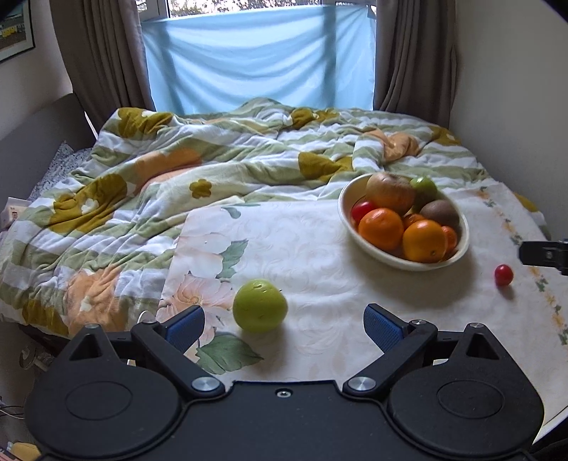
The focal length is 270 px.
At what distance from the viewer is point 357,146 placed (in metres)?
0.795

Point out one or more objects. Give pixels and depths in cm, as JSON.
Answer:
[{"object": "loose green apple", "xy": [259, 306], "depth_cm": 24.1}, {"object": "cream bowl", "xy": [460, 248], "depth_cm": 29.2}, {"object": "table", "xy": [319, 255], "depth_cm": 33.3}, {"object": "small red tomato", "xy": [504, 275], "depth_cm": 26.5}]

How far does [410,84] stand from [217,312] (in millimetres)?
1468

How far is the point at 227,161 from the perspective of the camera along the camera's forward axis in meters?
0.842

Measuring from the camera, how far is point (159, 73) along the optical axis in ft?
3.787

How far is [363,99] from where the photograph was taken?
1363 millimetres

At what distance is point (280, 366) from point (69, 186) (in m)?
0.958

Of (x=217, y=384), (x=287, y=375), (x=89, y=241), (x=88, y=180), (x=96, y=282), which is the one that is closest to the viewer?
(x=217, y=384)

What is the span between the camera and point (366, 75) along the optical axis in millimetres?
1254

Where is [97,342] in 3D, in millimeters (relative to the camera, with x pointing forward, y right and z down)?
(73, -67, 34)

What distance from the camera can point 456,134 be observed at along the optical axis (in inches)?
44.04

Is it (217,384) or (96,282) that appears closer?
(217,384)

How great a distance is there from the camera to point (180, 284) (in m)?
0.310

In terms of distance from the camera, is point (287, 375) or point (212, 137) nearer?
point (287, 375)

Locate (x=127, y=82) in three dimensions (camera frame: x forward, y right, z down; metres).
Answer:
(1.006, -0.822, -0.867)

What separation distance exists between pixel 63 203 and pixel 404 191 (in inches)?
37.68

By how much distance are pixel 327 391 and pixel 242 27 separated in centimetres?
155.9

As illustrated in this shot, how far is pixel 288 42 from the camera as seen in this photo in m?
1.103
